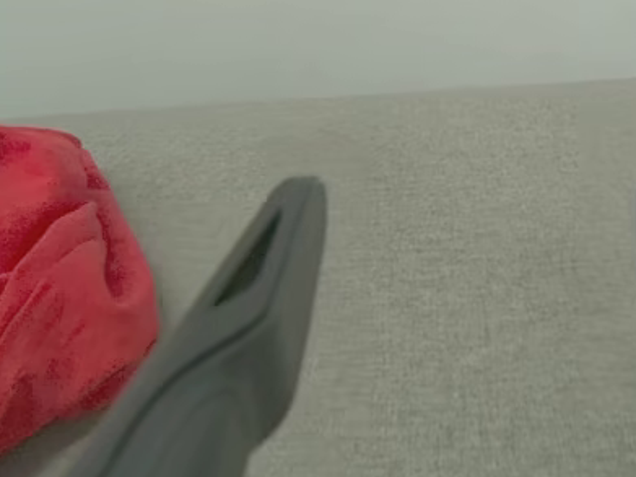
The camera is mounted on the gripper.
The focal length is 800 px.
What's the depth of pixel <514, 210> in this frame? Answer in cm. Answer in JSON.
Answer:
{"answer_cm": 34.3}
Say the depth of pixel <184, 386>. Answer in cm. Answer in JSON.
Answer:
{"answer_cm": 8.3}
Do you think pixel <612, 209> or pixel <521, 4> is closer to the camera? Answer in JSON.
Answer:
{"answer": "pixel <612, 209>"}
How far are pixel <514, 210> and pixel <612, 209> from each other? Answer in cm. Answer in JSON.
Answer:
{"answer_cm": 4.3}
Between pixel <358, 271> and pixel <560, 103>, how far is it? Answer in cm. Answer in JSON.
Answer:
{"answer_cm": 18.6}
